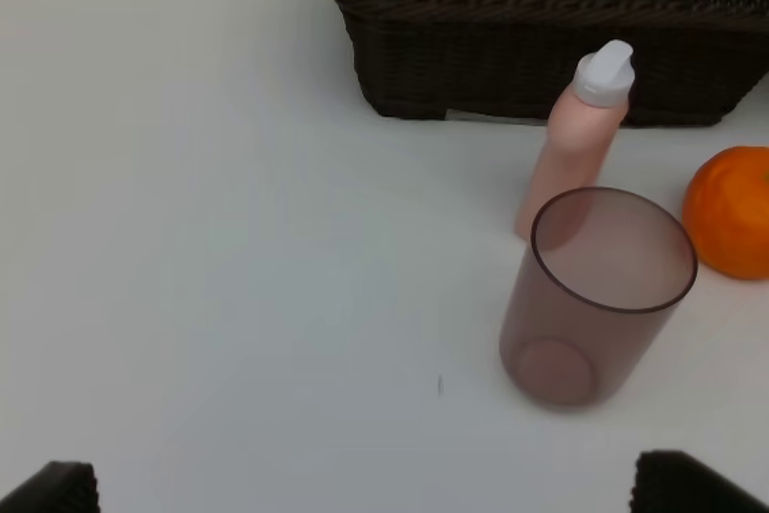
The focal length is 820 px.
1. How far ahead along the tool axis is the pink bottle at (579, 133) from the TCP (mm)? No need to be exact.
300 millimetres
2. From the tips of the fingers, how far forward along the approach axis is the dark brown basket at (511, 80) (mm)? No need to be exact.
397 millimetres
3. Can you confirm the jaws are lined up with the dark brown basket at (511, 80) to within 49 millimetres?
No
